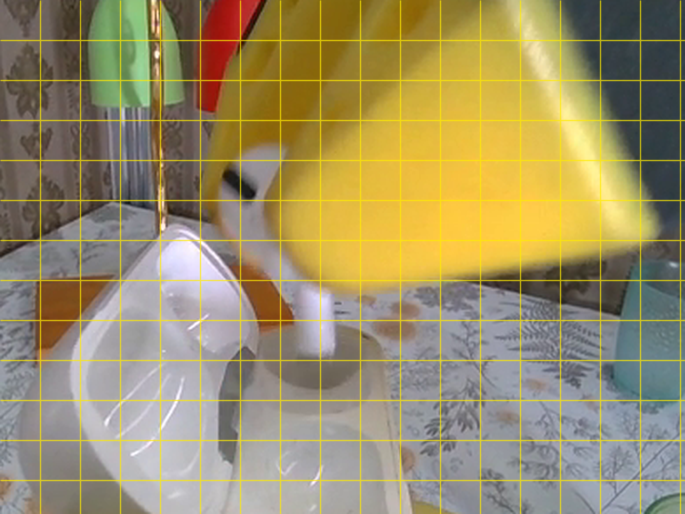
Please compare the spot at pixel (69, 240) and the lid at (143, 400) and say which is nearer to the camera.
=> The lid at (143, 400).
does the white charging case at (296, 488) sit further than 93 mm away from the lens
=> Nope.
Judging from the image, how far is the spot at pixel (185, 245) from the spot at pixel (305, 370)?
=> 25 mm.
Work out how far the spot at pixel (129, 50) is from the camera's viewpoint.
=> 571 mm.
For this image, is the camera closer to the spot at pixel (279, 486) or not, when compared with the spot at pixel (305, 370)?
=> Yep.
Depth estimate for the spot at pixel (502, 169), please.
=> 70 mm.
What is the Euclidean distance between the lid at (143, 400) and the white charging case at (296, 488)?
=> 18 mm.
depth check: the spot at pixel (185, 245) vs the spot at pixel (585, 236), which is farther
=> The spot at pixel (185, 245).
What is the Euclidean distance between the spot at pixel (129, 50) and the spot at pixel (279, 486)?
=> 565 mm.
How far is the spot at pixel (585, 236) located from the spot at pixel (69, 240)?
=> 730 mm.
